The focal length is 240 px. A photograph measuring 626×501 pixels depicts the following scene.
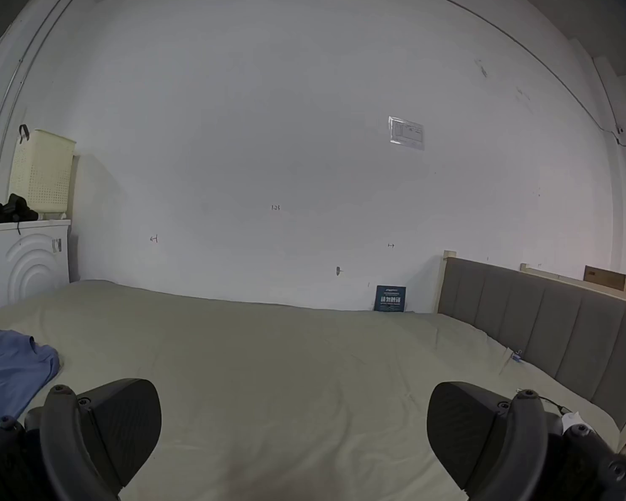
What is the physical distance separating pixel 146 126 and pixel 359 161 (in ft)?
3.944

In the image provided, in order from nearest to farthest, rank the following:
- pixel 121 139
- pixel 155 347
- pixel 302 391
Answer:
1. pixel 302 391
2. pixel 155 347
3. pixel 121 139

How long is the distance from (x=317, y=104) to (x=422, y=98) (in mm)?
651

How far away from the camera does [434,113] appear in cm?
119.2

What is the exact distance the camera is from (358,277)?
3.996ft

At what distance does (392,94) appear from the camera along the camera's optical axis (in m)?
1.159

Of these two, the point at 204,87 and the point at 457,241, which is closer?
the point at 204,87

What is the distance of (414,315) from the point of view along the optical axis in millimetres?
1123

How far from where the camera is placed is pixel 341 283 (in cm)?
121.0

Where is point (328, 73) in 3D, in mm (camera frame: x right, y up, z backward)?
(101, 990, -1114)

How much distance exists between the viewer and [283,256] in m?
1.166

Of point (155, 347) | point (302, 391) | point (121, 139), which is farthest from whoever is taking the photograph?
point (121, 139)

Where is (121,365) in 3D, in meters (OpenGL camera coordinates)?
(-0.455, -0.271, -0.404)

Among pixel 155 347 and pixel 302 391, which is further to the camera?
pixel 155 347

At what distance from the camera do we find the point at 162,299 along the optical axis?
95.2cm

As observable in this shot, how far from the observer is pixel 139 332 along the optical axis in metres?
0.585

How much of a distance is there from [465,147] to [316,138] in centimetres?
94.0

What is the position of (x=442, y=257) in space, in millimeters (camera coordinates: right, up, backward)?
(746, -33, -1261)

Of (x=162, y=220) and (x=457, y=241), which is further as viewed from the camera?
(x=457, y=241)

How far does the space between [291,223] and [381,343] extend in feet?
2.267

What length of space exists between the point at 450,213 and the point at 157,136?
1.701 m

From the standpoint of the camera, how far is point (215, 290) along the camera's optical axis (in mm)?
1139

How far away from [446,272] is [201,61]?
72.29 inches
